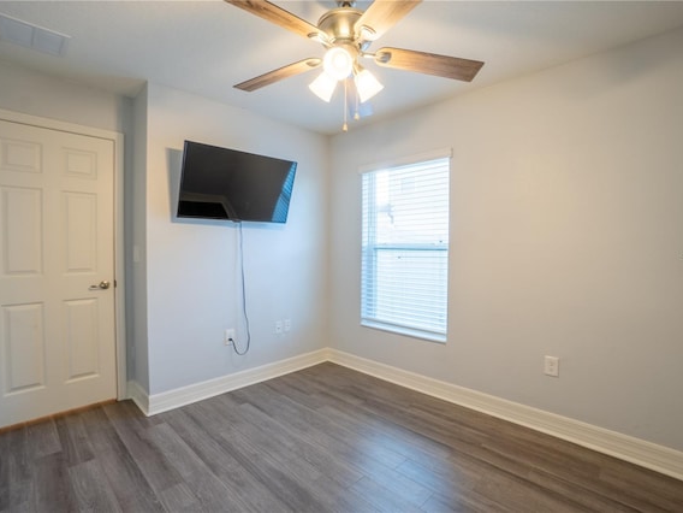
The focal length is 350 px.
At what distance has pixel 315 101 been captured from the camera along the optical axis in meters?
2.85

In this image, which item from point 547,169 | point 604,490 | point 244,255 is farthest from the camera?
point 244,255

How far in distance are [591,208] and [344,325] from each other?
236 cm

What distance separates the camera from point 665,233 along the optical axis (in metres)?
1.95

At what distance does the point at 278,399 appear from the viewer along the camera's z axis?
283 centimetres

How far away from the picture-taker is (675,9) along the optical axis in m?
1.75

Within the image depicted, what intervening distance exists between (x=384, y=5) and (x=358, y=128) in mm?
2230

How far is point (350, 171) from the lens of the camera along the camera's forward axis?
3.58 meters

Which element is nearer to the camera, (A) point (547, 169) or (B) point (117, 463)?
(B) point (117, 463)

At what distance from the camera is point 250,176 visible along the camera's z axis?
9.60ft

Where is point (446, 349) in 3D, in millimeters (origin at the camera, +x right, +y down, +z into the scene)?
(856, 760, 2849)

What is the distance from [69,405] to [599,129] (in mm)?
4065

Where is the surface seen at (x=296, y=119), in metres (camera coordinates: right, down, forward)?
(-0.43, -1.29, 3.28)

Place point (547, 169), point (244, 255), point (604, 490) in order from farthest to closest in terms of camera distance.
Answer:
point (244, 255) > point (547, 169) > point (604, 490)

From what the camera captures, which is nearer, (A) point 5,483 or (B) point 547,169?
(A) point 5,483

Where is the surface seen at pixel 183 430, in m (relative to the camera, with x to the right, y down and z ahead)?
(-1.07, 1.17, 2.34)

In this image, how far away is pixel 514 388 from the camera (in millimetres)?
2502

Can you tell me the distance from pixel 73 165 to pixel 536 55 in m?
3.24

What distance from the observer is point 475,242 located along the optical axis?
2.68 meters

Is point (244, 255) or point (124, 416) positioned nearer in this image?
point (124, 416)

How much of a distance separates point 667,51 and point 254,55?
2349mm

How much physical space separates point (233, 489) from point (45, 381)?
1723 mm

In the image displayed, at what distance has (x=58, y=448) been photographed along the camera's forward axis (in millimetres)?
2101
